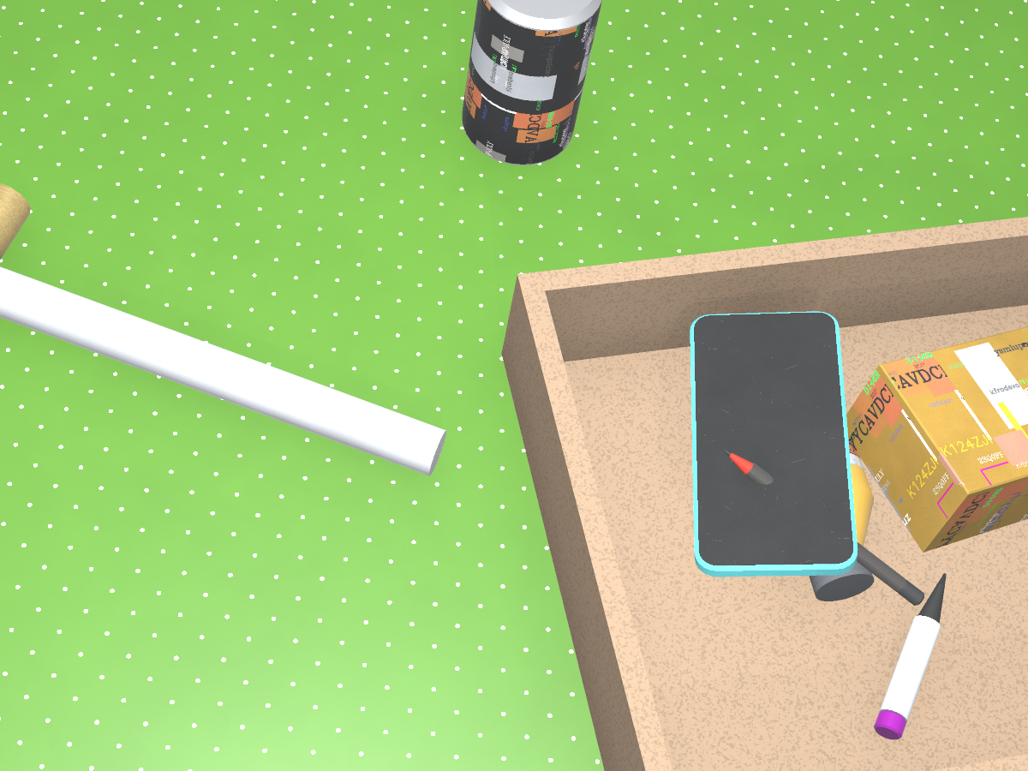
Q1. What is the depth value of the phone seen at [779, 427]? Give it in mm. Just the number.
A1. 915

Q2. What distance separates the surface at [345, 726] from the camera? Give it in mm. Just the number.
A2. 888

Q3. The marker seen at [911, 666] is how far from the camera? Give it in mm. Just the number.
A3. 917

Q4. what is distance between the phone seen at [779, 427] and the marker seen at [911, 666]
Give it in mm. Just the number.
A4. 134

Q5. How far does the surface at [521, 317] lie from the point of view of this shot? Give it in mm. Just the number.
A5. 948

